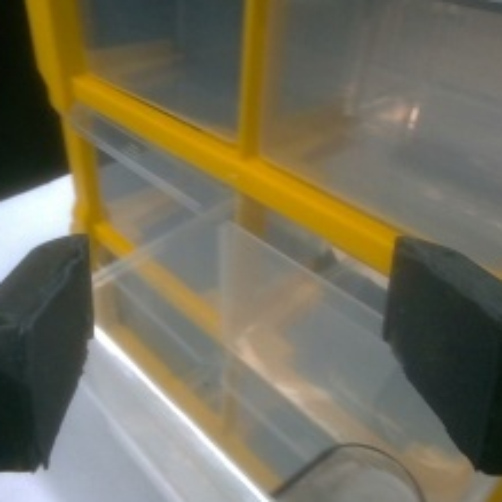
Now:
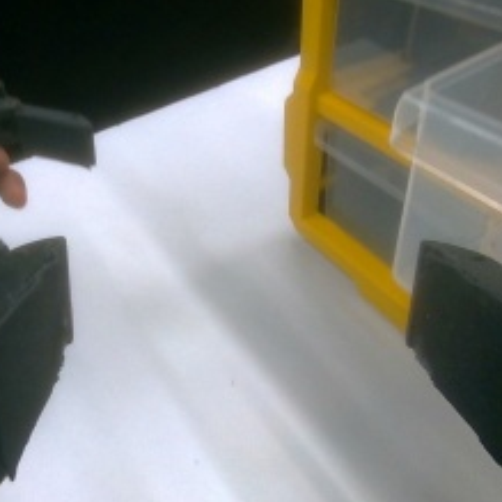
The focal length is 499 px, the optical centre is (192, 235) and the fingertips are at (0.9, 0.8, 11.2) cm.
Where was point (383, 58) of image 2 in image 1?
[147, 191]
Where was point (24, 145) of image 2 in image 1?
out of view
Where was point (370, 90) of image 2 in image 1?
[139, 220]
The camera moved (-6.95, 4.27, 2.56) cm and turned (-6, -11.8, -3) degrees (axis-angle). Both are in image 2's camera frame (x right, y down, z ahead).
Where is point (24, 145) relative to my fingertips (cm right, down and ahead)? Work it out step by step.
Match in image 1: out of view, so can't triangulate
Depth by eye: about 25.0 cm
Right of the camera = (x - centre x) * depth / focal length = (24 - 192) * 25.0 / 499 = -8.4 cm
Down from the camera = (y - centre y) * depth / focal length = (145 - 235) * 25.0 / 499 = -4.5 cm
Offset = (right, down, depth) - fingertips = (-8.4, -4.5, 25.0) - (0.9, 0.8, 11.2) = (-9.3, -5.3, 13.8) cm
Between the fingers? no
